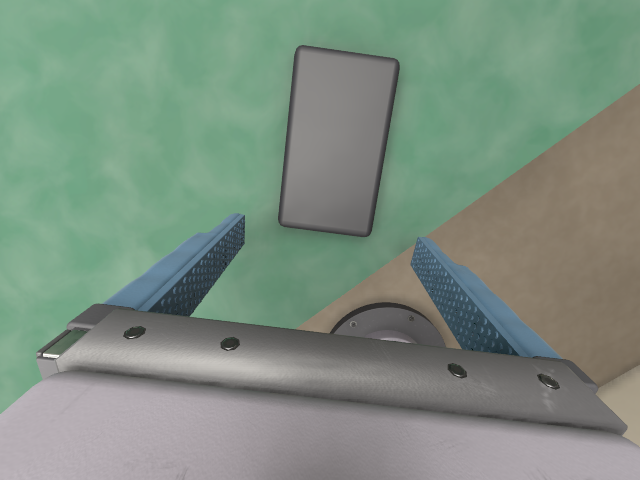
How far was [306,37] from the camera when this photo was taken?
0.697ft

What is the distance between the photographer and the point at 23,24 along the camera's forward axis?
21.2cm

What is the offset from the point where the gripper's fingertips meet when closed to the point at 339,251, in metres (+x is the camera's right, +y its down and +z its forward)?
(0.010, 0.010, 0.039)

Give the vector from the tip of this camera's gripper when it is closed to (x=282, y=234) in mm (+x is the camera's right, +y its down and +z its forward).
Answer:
(-41, -5, 36)

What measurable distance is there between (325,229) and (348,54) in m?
0.13

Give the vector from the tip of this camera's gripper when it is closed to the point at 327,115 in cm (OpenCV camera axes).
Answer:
(-0.2, -9.6, 0.3)

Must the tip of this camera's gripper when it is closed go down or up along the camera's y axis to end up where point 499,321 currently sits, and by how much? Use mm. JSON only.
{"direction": "down", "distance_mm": 33}

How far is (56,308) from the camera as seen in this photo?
260mm

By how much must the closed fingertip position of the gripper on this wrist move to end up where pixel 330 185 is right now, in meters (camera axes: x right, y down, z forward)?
(0.001, -0.044, 0.013)

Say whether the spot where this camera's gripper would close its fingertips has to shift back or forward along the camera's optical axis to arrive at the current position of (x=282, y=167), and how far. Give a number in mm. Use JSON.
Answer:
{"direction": "forward", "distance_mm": 24}

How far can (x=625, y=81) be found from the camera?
217 millimetres

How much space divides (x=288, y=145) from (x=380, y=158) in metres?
0.07

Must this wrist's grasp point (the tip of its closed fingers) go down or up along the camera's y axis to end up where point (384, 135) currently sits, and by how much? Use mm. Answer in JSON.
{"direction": "up", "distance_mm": 82}

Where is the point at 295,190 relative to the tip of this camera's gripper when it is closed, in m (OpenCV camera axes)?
(-0.027, -0.040, 0.014)

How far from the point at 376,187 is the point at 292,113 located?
0.09 m

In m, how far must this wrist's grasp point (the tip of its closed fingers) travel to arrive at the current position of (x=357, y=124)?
0.09

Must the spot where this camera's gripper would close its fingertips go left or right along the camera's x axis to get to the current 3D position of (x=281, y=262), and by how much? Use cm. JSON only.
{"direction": "left", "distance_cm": 4.3}

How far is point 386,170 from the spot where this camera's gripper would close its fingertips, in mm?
81

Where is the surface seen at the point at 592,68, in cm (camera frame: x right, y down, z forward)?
(21.5, -13.5, 21.6)

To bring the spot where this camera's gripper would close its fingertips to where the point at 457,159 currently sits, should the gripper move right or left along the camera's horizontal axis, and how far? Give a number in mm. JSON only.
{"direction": "right", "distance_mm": 108}
